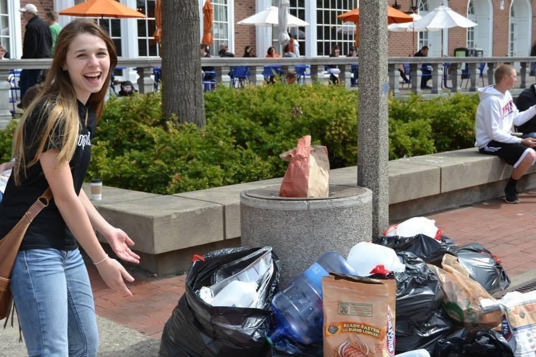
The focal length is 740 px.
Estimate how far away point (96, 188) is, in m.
6.070
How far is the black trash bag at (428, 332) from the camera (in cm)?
391.2
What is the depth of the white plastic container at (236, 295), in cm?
384.2
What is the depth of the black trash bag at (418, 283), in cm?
392.0
